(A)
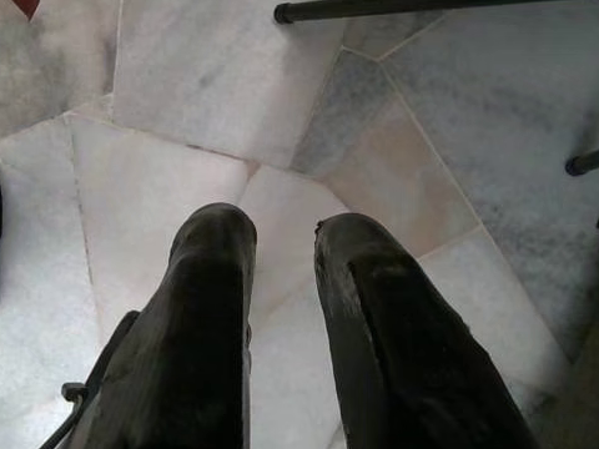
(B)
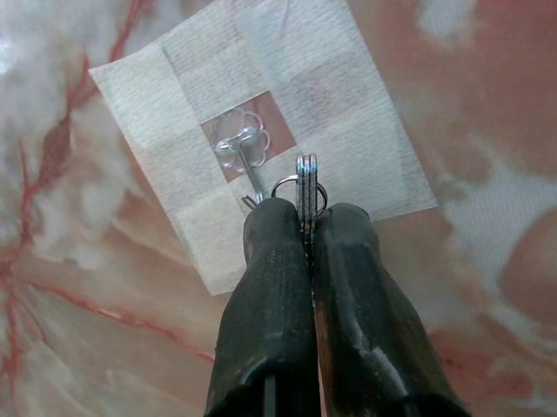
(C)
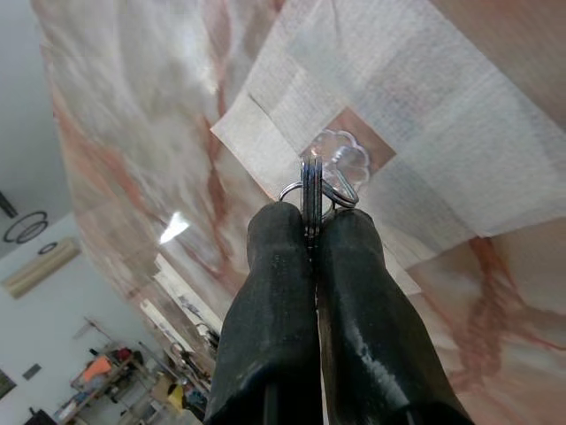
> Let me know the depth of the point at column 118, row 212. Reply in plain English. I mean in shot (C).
It's about 34.2 cm away.
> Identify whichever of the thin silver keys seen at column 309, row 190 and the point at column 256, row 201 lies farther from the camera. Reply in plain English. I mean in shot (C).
The point at column 256, row 201, by depth.
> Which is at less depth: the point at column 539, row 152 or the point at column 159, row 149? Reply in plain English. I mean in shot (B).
It looks like the point at column 539, row 152 is nearer.
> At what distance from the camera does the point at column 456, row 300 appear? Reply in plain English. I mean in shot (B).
The camera is 12.6 cm from the point at column 456, row 300.
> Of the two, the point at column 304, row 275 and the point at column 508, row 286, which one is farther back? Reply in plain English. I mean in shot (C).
Looks like the point at column 508, row 286.
